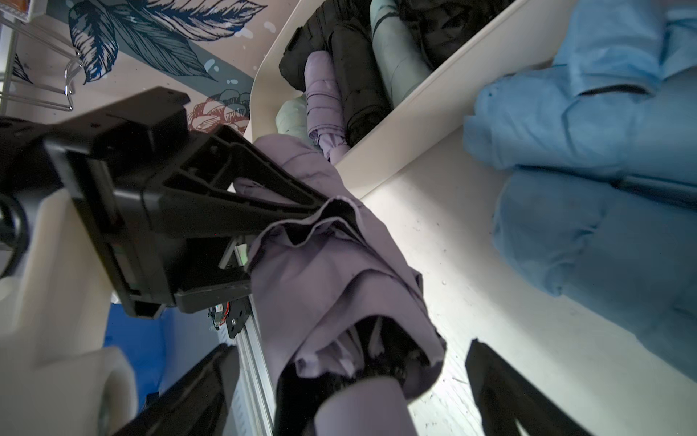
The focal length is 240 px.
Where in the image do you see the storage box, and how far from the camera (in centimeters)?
(415,124), 19.0 centimeters

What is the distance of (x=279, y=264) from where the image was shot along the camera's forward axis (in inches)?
4.02

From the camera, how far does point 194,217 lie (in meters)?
0.099

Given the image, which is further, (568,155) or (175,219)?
(568,155)

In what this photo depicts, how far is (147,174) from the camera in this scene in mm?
97

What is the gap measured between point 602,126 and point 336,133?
198 mm

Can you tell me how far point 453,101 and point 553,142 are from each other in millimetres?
73

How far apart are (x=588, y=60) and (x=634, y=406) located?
167 millimetres

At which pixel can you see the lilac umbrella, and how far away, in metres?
[331, 271], 0.088 metres

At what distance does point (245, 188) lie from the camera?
138 mm

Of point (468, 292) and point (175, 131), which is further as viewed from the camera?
point (468, 292)

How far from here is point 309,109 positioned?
28.0 centimetres

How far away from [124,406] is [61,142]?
8.6 cm

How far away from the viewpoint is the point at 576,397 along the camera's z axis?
0.142 meters

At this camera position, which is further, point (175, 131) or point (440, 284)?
point (440, 284)

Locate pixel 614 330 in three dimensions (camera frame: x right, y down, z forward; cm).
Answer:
(14.9, 6.0, 13.6)

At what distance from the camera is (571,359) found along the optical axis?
146 millimetres

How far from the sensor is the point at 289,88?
407 millimetres

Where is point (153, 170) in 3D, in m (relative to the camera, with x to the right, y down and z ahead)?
(-0.080, -0.017, 0.099)
